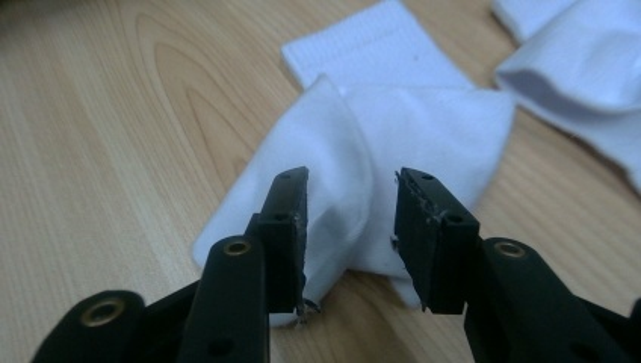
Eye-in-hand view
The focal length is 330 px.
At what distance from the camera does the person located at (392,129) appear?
12.7 cm

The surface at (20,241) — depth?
13.1 cm

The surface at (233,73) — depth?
16.7 cm

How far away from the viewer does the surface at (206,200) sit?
13.7 cm

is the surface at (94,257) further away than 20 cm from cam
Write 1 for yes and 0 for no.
0

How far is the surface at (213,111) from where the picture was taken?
15.6 cm

